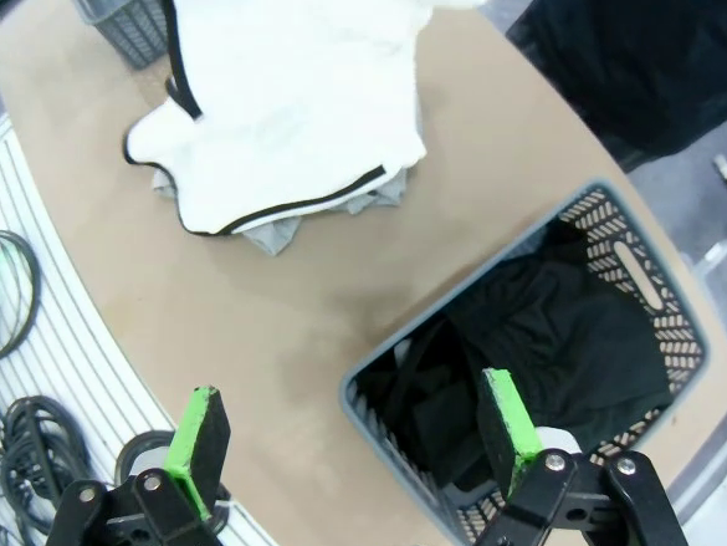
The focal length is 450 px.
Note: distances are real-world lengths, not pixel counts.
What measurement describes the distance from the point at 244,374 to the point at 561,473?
1.344ft

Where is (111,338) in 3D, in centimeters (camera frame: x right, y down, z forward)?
(-37.5, 9.7, 59.4)

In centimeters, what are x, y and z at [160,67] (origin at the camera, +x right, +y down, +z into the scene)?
(-25.9, -26.1, 49.5)

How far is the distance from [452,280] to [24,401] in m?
0.67

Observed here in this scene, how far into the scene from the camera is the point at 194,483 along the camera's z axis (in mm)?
96

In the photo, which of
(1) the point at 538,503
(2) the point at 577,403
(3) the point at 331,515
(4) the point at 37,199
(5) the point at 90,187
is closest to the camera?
(1) the point at 538,503

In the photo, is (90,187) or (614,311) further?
(90,187)

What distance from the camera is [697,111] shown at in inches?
18.23

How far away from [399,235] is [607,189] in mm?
217

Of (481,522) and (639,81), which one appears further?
(639,81)

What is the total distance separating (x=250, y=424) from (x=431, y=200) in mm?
308

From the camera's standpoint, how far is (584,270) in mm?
383

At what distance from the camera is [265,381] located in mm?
454

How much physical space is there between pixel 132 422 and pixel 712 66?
91.7 centimetres

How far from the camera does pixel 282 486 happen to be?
0.44 metres

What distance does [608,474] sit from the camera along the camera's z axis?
8.3 centimetres

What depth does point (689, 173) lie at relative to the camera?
1446mm

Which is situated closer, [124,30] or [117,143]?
[124,30]

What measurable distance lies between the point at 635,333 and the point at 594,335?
0.05 metres

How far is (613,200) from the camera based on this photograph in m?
0.36

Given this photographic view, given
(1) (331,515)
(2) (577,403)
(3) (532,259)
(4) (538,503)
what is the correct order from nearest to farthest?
(4) (538,503) → (2) (577,403) → (3) (532,259) → (1) (331,515)

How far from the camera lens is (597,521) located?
3.28 inches

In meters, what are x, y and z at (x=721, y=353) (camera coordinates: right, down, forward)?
(0.487, 0.110, 0.469)
